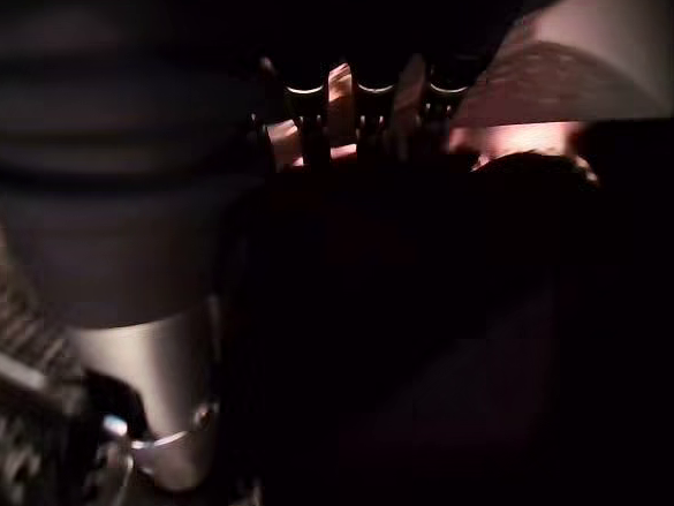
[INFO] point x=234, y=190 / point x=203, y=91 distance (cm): 1.7
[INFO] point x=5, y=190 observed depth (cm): 4.9
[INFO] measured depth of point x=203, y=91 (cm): 5.2
